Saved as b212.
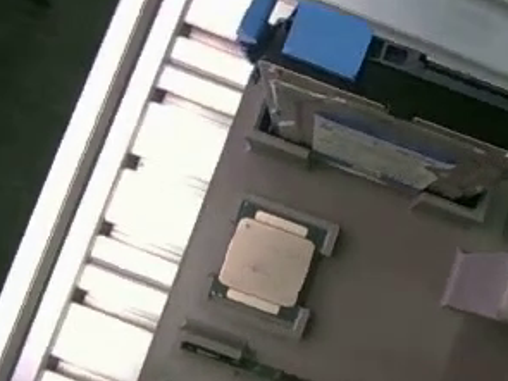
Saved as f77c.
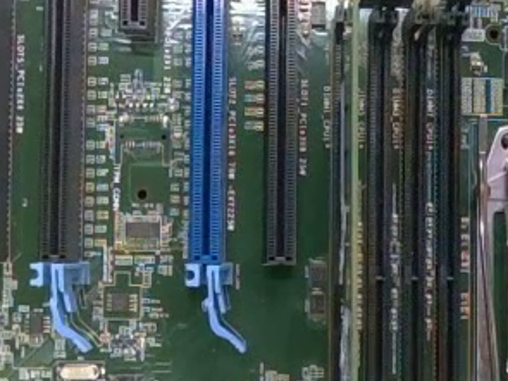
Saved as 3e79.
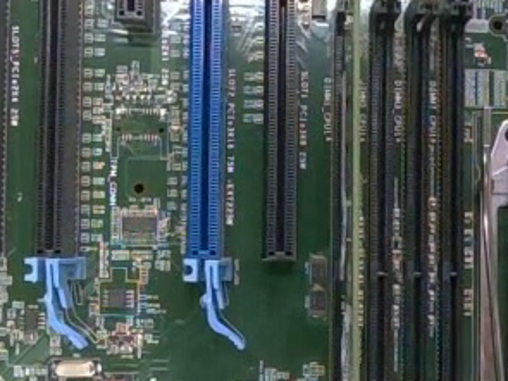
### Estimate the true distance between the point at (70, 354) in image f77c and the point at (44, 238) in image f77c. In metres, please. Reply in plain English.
Straight-line distance, the point at (70, 354) in image f77c to the point at (44, 238) in image f77c: 0.034 m.

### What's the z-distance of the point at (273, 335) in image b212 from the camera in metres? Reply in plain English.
Along the camera's viewing axis, the point at (273, 335) in image b212 is 0.366 m out.

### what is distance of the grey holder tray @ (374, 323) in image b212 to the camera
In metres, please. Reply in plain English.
The grey holder tray @ (374, 323) in image b212 is at a depth of 0.363 m.

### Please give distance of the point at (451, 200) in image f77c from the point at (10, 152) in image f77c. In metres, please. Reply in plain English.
A string stretched from the point at (451, 200) in image f77c to the point at (10, 152) in image f77c would measure 0.128 m.

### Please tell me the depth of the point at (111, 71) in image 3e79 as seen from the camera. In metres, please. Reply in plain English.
The distance from the camera to the point at (111, 71) in image 3e79 comes out to 0.202 m.

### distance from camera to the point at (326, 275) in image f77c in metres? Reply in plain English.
From the look of it, the point at (326, 275) in image f77c is 0.196 m from the camera.

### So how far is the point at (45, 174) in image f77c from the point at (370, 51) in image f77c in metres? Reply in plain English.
A straight line from the point at (45, 174) in image f77c to the point at (370, 51) in image f77c would be 0.100 m long.

